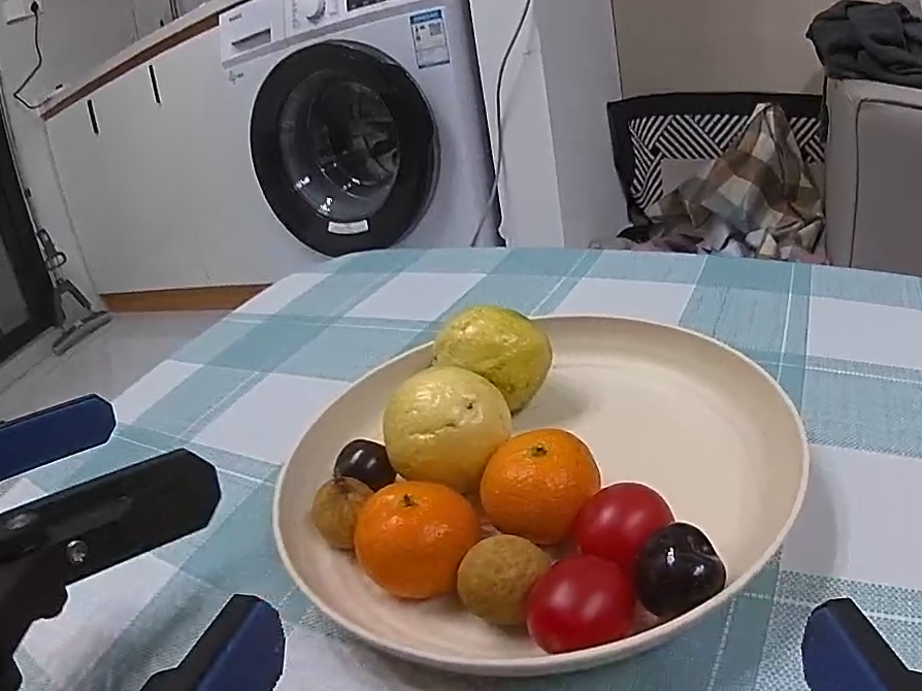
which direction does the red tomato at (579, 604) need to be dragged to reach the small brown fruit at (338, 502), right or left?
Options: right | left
left

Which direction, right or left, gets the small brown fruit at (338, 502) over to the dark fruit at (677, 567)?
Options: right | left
right

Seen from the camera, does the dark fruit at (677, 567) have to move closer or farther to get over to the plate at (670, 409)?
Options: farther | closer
farther

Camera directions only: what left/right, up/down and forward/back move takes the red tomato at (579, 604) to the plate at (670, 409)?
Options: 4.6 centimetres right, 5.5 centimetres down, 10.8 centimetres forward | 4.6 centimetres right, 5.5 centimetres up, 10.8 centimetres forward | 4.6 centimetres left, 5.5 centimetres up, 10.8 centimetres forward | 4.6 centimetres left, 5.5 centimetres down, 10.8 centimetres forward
4.6 centimetres right, 5.5 centimetres up, 10.8 centimetres forward

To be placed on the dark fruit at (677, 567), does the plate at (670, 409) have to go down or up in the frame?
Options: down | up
down

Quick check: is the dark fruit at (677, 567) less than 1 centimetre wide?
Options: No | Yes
No

